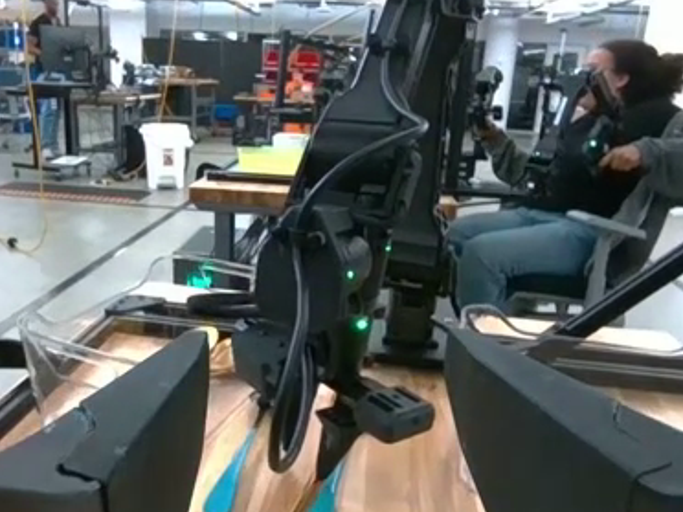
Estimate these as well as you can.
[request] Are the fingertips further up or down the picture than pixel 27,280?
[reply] down
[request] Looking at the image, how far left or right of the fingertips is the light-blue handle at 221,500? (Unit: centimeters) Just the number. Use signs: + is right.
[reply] -5.6
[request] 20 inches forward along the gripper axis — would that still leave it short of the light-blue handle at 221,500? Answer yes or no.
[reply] no
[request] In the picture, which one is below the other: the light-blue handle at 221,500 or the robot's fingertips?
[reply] the light-blue handle at 221,500
